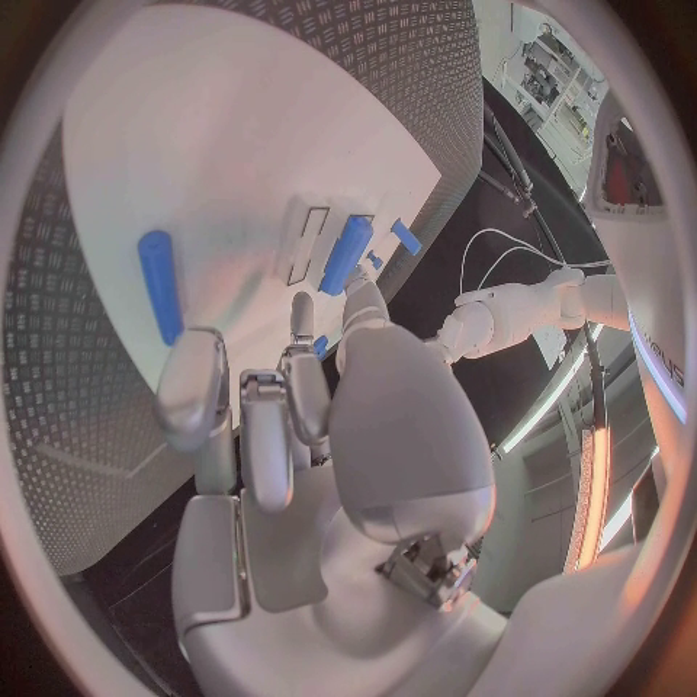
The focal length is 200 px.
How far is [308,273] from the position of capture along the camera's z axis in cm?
15.3

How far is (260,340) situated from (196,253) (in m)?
0.116

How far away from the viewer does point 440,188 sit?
28.6 centimetres

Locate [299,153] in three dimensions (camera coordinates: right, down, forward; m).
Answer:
(-0.022, -0.083, 0.083)

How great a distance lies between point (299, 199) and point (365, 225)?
55 millimetres

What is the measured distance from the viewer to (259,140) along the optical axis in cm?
6.4

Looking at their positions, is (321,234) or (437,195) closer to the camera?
(321,234)

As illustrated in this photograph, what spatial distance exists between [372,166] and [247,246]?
0.110 metres

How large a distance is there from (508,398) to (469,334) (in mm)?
857

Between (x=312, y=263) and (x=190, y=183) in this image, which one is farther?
(x=312, y=263)

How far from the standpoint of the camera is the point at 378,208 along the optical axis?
18.4 cm

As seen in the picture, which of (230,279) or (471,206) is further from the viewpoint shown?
(471,206)

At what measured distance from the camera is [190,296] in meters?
0.091

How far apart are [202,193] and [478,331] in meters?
0.424

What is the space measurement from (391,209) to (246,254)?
178 millimetres

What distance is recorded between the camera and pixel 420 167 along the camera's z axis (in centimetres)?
18.4

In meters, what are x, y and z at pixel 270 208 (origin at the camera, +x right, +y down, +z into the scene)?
(-0.041, -0.064, 0.097)

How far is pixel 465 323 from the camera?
34.0 cm

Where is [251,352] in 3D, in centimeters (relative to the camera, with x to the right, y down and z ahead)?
(-9.2, 0.4, 18.9)

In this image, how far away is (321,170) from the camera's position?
0.337 feet

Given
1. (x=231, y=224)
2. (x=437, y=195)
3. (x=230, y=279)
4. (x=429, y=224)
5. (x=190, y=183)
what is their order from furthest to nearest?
1. (x=429, y=224)
2. (x=437, y=195)
3. (x=230, y=279)
4. (x=231, y=224)
5. (x=190, y=183)

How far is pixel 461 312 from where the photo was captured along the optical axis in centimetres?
35.1

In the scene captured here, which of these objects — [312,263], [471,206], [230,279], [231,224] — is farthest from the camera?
[471,206]
